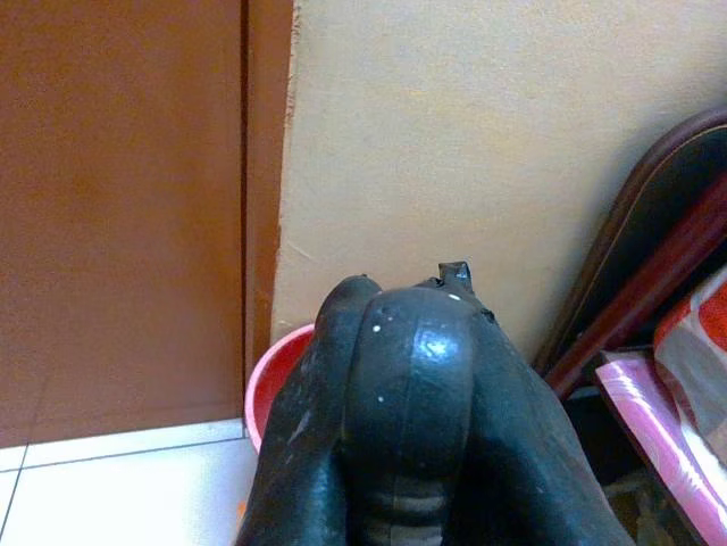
- Checking: how far is the spot at pixel x=390, y=302 from my camera right now? Reply in plain English.
- Maybe 6.4 centimetres.
- distance camera the spot at pixel x=490, y=374
Reply in plain English.
- Around 6.2 centimetres.
- What is the Euclidean distance between the spot at pixel x=390, y=302 and the spot at pixel x=642, y=283? Reply in plain English.
- My estimate is 65.4 centimetres.
- Please report the distance between the lens and the spot at pixel x=642, y=283. Reply in plain English.
- Depth: 60.7 centimetres.
- What's the distance to the spot at pixel x=649, y=420 from the camera position? Reply in plain English.
- I'd estimate 59.9 centimetres.
- Relative to the camera, is the spot at pixel x=88, y=76 farther off than the spot at pixel x=117, y=360?
- nope
